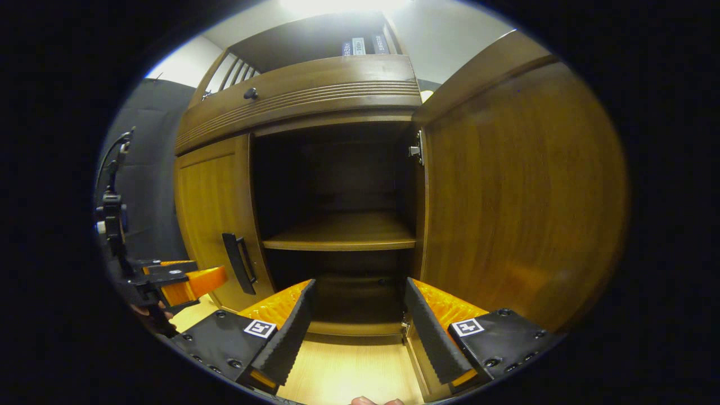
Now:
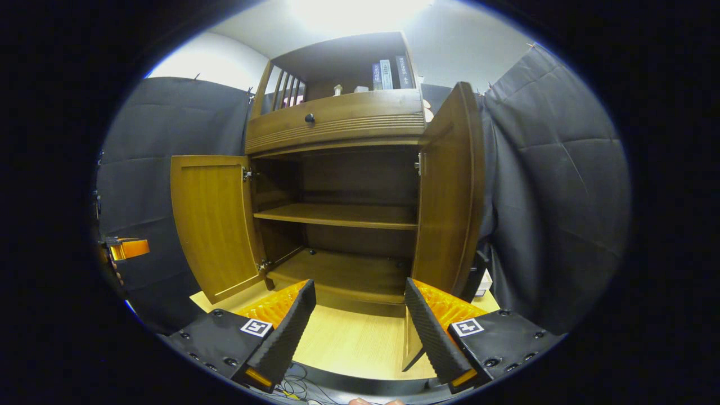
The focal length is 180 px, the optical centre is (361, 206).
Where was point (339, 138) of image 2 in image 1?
[290, 116]
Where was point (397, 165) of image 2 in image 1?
[367, 160]
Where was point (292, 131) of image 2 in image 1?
[228, 115]
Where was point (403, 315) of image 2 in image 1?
[401, 340]
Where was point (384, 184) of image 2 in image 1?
[352, 184]
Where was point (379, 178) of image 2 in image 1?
[346, 177]
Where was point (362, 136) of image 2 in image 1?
[326, 110]
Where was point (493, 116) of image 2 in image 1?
hidden
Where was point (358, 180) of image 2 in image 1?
[319, 182]
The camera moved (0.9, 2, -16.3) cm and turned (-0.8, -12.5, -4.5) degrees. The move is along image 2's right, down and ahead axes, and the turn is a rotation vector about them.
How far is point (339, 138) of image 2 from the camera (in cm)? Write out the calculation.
Match in image 1: (290, 116)
Lens distortion: too large to triangulate
Depth by eye ≈ 41.3 cm
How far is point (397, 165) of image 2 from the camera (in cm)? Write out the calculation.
Match in image 1: (367, 160)
Lens distortion: too large to triangulate
Depth by eye ≈ 70.4 cm
